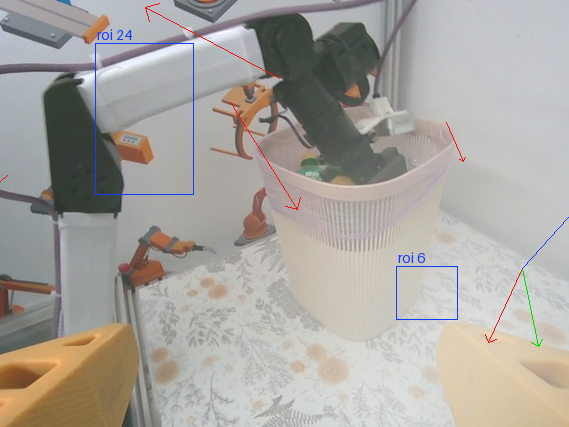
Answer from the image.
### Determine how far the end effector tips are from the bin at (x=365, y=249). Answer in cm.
Approx. 37.0 cm.

